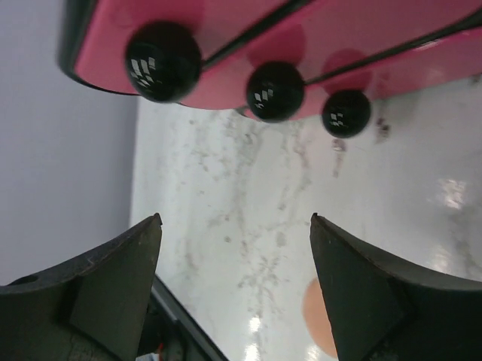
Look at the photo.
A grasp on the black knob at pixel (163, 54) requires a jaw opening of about 0.028 metres.
